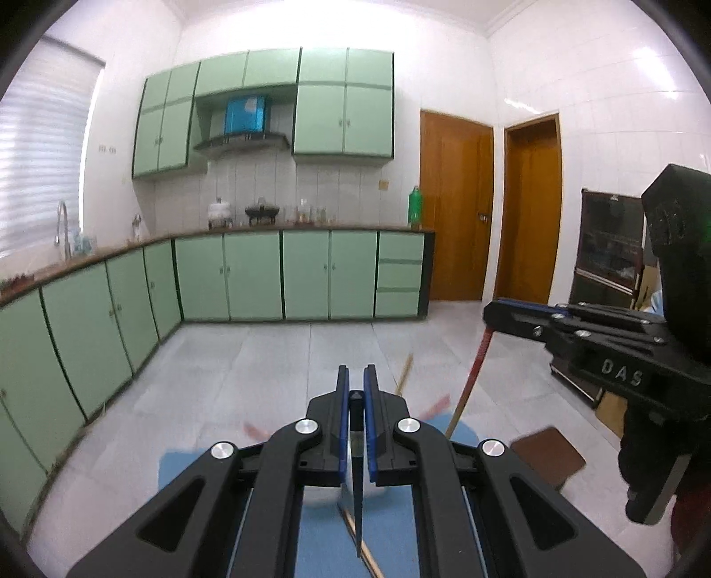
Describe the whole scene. Two black grippers are working above a blue surface with thin sticks and a whitish container, and one gripper holds a dark stick upright. Behind them is a kitchen with pale green cabinets along two walls, white wall tiles and a light tiled floor. Two brown doors and a dark cabinet stand toward the right, and a window with a blind is on the left.
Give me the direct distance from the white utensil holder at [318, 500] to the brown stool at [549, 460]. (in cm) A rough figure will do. 77 cm
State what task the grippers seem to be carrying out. Handling thin sticks, perhaps sorting them into a holder
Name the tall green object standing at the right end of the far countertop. A green bottle
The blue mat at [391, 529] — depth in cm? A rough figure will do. 28 cm
